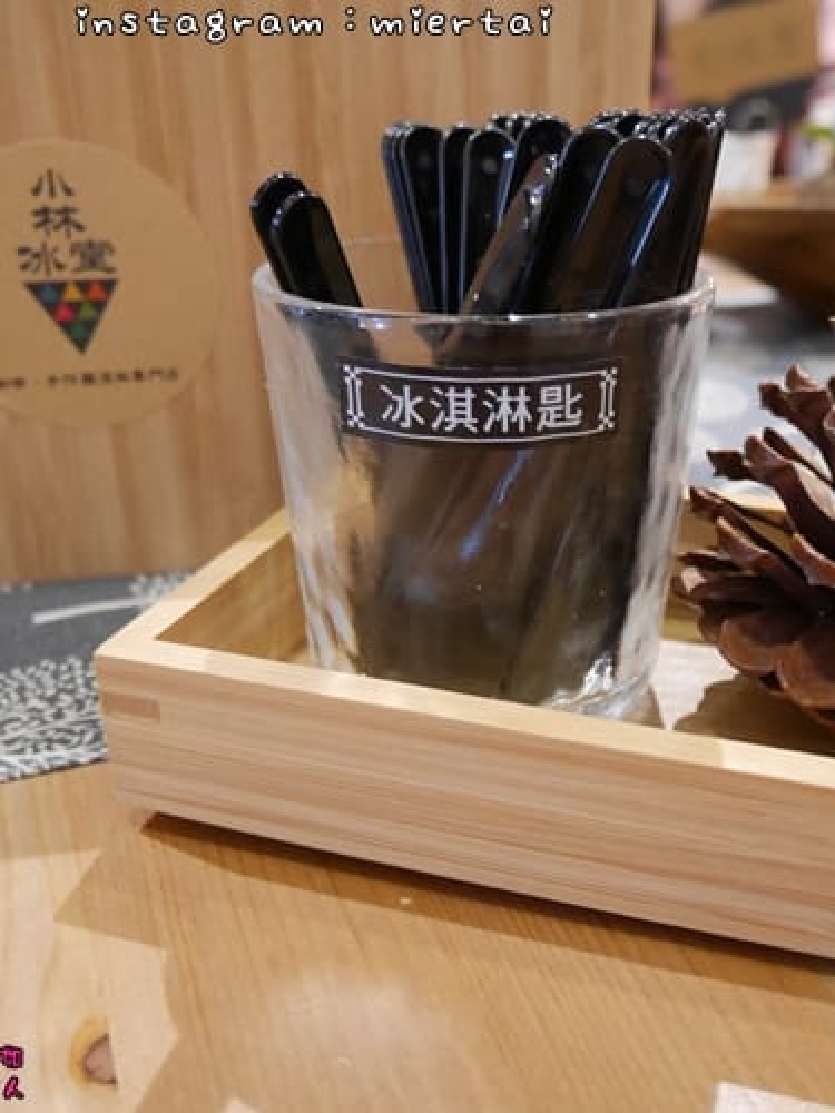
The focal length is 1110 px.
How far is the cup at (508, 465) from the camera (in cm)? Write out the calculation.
Endpoints: (253, 312), (711, 312)
Actual span ≈ 10.1 cm
Span in pixels = 711 - 253 = 458 px
Distance = focal length · actual span / span in pixels = 1110 · 10.1 / 458 = 24.5 cm
